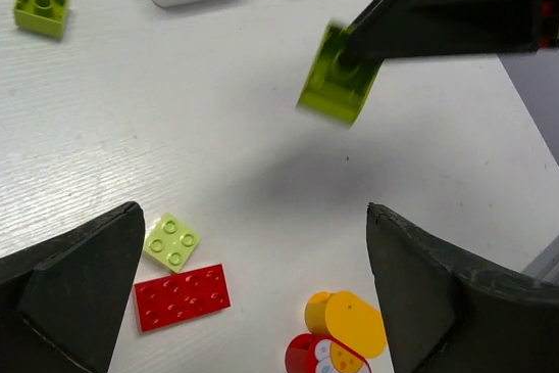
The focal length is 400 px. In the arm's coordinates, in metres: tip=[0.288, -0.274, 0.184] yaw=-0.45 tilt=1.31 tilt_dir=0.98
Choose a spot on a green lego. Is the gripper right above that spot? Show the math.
Green lego: at (41, 9)
Going straight down, the gripper lands at: (157, 266)
Error right in the image ~ -0.106 m
Error up in the image ~ 0.175 m
Image right, in the arm's axes = (cos(yaw), sin(yaw)) = (cos(-0.45), sin(-0.45)) = (0.900, -0.435)
Image up, in the arm's axes = (-sin(yaw), cos(yaw)) = (0.435, 0.900)
Move = error right * image right + error up * image up = -0.106 * (0.900, -0.435) + 0.175 * (0.435, 0.900) = (-0.019, 0.204) m
New position = tip + move = (0.288, -0.274) + (-0.019, 0.204) = (0.269, -0.070) m
Distance to move = sqrt((-0.019)**2 + 0.204**2) = 0.205 m
Lined up (within 0.02 m)? 0.205 >= 0.02, so no
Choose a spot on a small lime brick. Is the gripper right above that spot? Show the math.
Small lime brick: at (171, 240)
Going straight down, the gripper lands at: (157, 266)
Error right in the image ~ 0.007 m
Error up in the image ~ 0.019 m
Image right, in the arm's axes = (cos(yaw), sin(yaw)) = (cos(-0.45), sin(-0.45)) = (0.900, -0.435)
Image up, in the arm's axes = (-sin(yaw), cos(yaw)) = (0.435, 0.900)
Move = error right * image right + error up * image up = 0.007 * (0.900, -0.435) + 0.019 * (0.435, 0.900) = (0.015, 0.014) m
New position = tip + move = (0.288, -0.274) + (0.015, 0.014) = (0.303, -0.260) m
Distance to move = sqrt(0.015**2 + 0.014**2) = 0.021 m
Lined up (within 0.02 m)? 0.021 >= 0.02, so no
